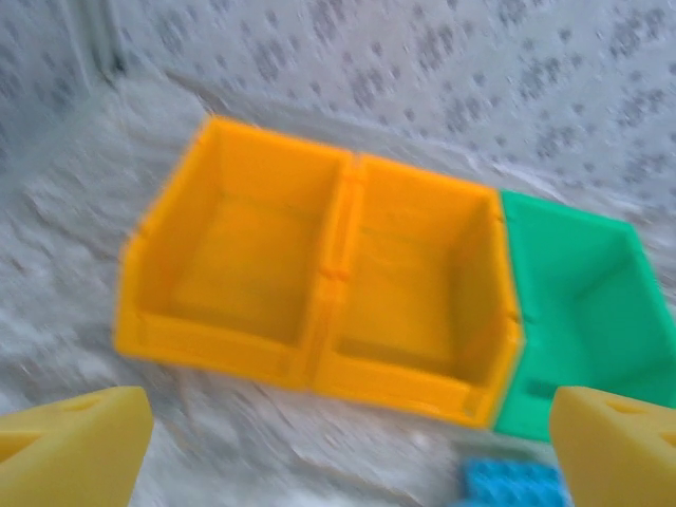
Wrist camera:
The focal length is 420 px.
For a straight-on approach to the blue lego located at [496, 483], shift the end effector 9.4 cm to the right and 16.9 cm down.
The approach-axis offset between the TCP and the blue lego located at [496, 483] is 10.3 cm.
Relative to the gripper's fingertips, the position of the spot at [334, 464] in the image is lower.
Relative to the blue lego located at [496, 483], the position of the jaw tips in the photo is higher.
